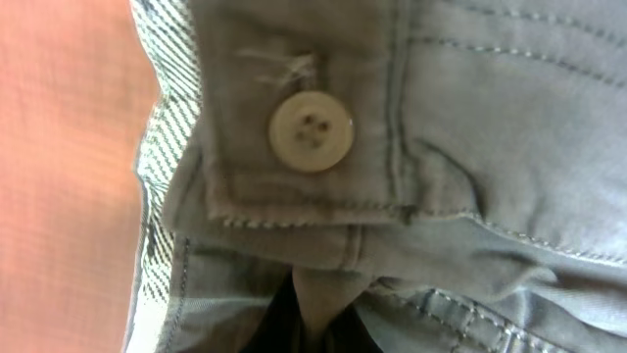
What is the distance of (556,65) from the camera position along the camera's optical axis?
85 mm

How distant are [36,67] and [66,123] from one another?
0.049ft

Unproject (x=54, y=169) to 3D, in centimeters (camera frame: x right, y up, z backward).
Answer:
(-7.5, 0.2, -9.0)

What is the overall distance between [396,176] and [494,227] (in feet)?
0.114

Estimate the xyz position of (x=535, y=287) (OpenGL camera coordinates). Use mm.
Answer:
(74, -37, -106)

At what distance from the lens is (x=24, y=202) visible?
0.095 meters

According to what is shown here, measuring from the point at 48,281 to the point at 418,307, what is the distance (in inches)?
4.89

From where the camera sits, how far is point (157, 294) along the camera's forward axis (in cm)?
10.3

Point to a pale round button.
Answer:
(313,132)

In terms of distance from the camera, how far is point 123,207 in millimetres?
93

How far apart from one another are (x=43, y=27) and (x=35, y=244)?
0.065 m

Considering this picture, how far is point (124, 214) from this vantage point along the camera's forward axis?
0.306ft

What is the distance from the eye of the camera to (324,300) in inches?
3.06

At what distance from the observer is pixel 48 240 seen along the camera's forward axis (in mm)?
99

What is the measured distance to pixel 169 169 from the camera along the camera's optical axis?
0.094 meters
